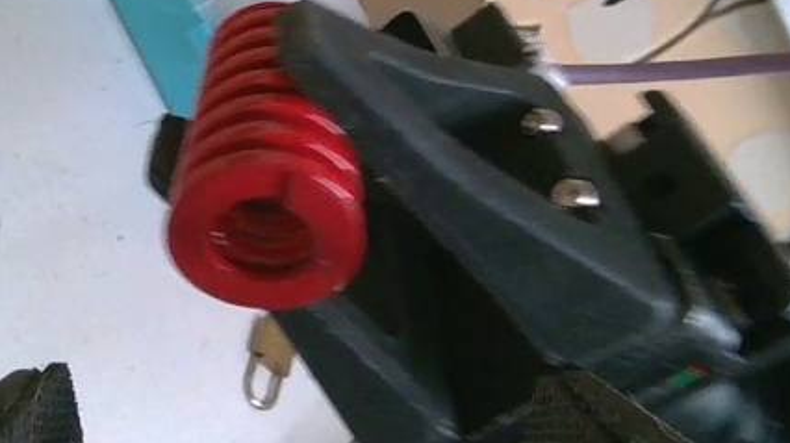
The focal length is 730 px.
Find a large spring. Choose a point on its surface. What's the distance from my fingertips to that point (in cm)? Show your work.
Where the fingertips would meet: at (311, 413), depth ~ 9.5 cm
Large spring: at (260, 160), depth ~ 11.0 cm
Forward = object depth - fingertip depth = 11.0 - 9.5 = 1.5 cm
Right of the fingertips ~ -0.8 cm
Down from the fingertips ~ -3.3 cm
Total distance = sqrt(forward**2 + right**2 + down**2) = sqrt(1.5**2 + (-0.8)**2 + (-3.3)**2) = 3.7 cm
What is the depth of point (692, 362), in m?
0.14
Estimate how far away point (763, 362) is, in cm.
14.4
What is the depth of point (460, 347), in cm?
15.9
